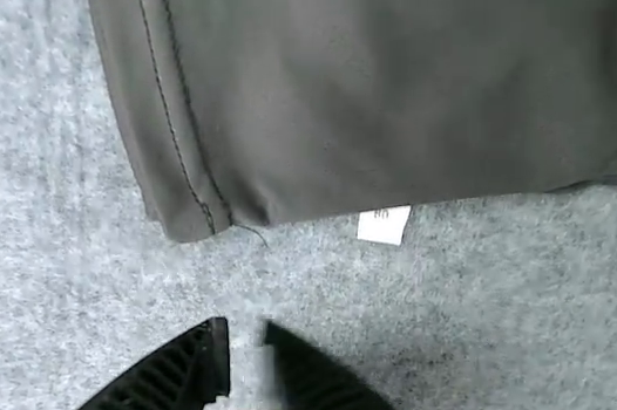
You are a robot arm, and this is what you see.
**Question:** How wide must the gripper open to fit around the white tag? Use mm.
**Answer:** 16 mm

